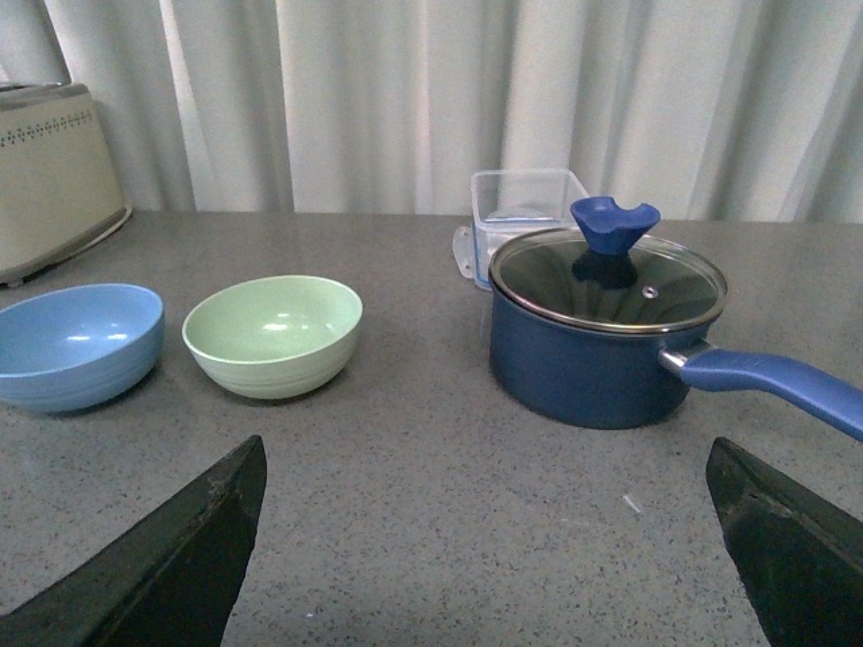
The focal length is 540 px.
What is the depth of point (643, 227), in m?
0.354
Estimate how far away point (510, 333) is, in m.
0.383
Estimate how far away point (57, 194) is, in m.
0.613
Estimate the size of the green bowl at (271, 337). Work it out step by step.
Real span ≈ 12.5 cm
Edges: (184, 336), (356, 336)
Span in pixels = 356 - 184 = 172 px
